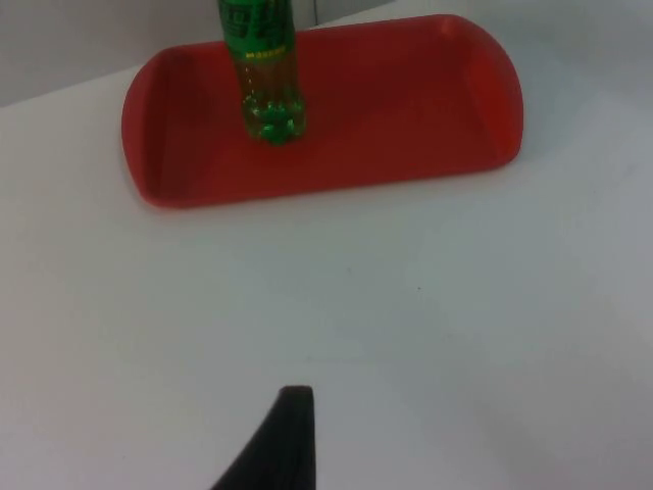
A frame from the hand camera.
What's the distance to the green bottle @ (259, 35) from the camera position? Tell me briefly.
Looking through the camera, the green bottle @ (259, 35) is about 519 millimeters away.

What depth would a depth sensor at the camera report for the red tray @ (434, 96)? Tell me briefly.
From the lens, the red tray @ (434, 96) is about 647 millimeters away.

